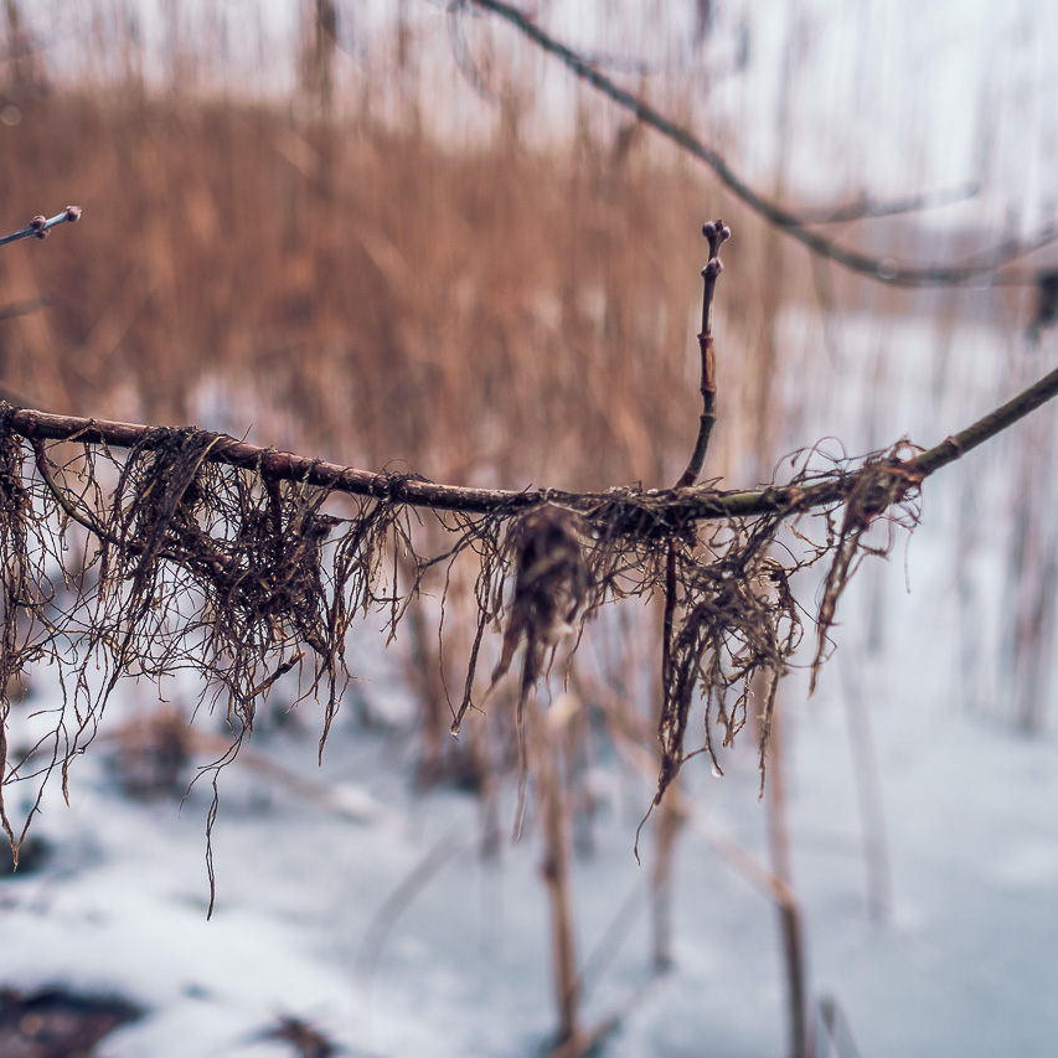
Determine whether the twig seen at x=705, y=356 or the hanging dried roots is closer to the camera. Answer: Checking the twig seen at x=705, y=356 against the hanging dried roots, the one with less depth is the twig.
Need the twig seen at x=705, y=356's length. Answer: Taking its longest dimension, the twig seen at x=705, y=356 measures about 8.2 centimeters.
